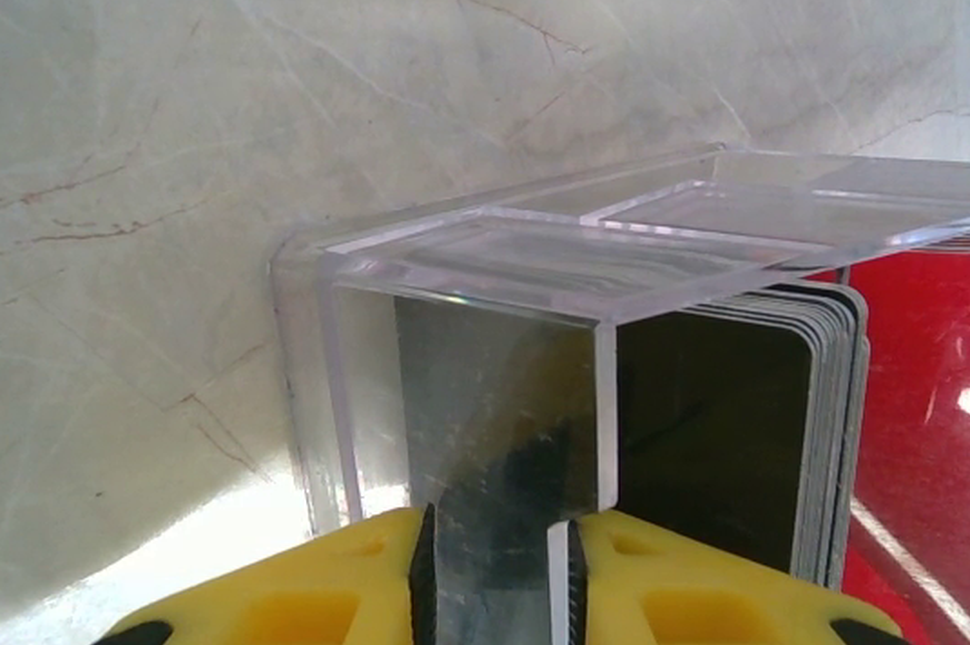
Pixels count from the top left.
Query: Which way, and how far, should the hand shift sideways to be centered on the red card seen at (947, 439) in cm? Return JSON. Positive means left.
Result: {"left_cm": -6.3}
Query: Give the depth of the red card seen at (947, 439) relative to the camera. (in cm) Return JSON.
Result: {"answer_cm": 9.8}
